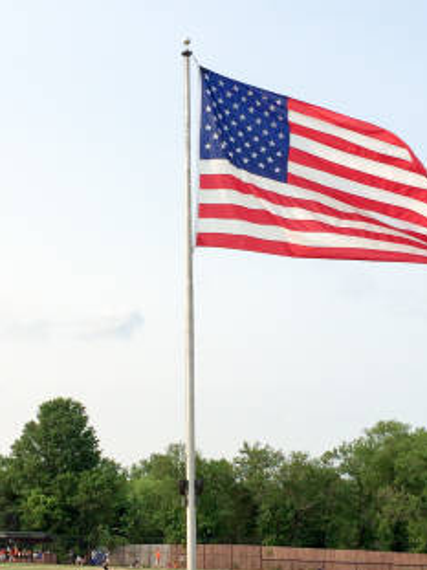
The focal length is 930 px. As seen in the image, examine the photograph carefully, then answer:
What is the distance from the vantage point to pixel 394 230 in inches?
686

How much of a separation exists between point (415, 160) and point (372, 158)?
929mm

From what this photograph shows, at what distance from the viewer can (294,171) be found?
54.9ft

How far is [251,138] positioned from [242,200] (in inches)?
47.4

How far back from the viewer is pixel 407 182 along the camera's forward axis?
1772 cm

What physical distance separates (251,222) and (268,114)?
214 cm

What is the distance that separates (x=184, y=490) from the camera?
15511 mm

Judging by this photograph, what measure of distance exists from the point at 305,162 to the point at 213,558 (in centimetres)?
6771

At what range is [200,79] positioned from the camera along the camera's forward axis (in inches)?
652

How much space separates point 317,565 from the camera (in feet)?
249

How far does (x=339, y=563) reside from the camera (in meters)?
74.2

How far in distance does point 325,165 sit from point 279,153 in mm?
983

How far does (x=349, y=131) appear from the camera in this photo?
17551 millimetres

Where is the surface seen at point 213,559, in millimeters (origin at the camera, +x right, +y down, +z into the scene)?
(-7, 23453, 79532)

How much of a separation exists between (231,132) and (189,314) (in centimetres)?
332

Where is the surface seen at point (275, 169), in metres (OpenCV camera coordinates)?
(1.10, -2.05, 16.56)

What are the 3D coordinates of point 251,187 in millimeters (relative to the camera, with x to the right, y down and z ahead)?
(664, -1689, 16200)

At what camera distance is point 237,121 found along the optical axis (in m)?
16.5
